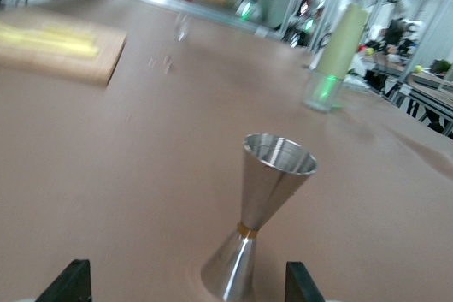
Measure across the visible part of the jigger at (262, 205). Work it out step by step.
Real span ≈ 12.4 cm
Edge pixels: (231, 300), (285, 138)
Span in the image = sqrt((285 - 231)^2 + (300 - 138)^2) = 171 px
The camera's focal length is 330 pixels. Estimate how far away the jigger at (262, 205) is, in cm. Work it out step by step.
Distance from the camera = focal length * real span / span in the image = 330 * 12.4 / 171 = 23.9 cm
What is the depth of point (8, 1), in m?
0.855
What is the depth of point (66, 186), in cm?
29.4
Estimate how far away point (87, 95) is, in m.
0.477
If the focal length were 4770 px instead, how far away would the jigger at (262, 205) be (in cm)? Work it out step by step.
Distance from the camera = focal length * real span / span in the image = 4770 * 12.4 / 171 = 345.9 cm
